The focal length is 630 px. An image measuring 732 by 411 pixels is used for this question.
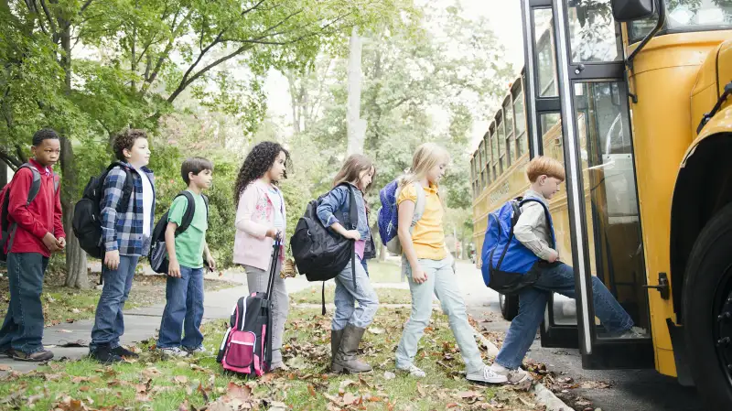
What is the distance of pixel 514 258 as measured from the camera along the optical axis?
4.02m

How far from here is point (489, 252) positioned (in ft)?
13.6

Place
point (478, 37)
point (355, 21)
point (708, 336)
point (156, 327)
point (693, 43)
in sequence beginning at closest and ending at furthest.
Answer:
point (708, 336) → point (693, 43) → point (156, 327) → point (355, 21) → point (478, 37)

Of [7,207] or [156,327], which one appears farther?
[156,327]

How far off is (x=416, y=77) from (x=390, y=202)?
24870mm

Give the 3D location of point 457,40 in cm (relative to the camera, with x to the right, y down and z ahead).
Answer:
(396, -710, 2720)

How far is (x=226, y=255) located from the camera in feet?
49.3

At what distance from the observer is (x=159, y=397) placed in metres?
3.42

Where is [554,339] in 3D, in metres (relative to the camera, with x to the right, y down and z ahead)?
(1.31, 0.93, 4.39)

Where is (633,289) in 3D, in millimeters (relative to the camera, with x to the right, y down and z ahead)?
(1500, 472, 3539)

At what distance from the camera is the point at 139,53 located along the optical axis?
1187 centimetres

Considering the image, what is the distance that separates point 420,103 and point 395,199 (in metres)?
24.9

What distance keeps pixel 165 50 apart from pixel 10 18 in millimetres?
3730

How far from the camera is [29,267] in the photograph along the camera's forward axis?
457 cm

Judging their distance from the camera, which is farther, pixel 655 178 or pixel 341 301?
pixel 341 301

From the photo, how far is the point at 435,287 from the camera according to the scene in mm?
4488

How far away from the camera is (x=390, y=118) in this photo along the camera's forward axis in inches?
1156

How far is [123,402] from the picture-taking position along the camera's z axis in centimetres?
327

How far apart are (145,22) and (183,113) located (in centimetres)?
279

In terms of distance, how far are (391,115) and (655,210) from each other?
26.6 m

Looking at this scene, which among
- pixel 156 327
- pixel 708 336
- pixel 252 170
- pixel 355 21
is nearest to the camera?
pixel 708 336

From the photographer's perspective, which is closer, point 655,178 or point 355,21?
point 655,178

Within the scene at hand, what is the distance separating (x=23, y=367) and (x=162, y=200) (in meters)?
9.94
